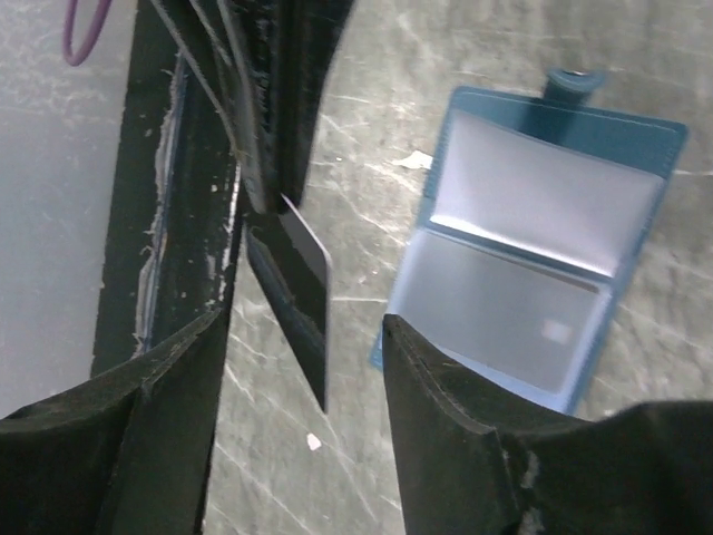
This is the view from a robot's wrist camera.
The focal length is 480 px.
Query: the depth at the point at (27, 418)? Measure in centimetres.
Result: Approximately 6.6 centimetres.
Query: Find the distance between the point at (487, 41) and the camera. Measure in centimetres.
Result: Approximately 26.6 centimetres.
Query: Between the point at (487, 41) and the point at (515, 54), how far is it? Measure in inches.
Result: Approximately 0.7 inches.
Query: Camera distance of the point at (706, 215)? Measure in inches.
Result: Approximately 8.9 inches.
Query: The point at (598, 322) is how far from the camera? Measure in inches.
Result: Approximately 9.1 inches.
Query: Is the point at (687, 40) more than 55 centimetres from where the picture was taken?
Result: No.
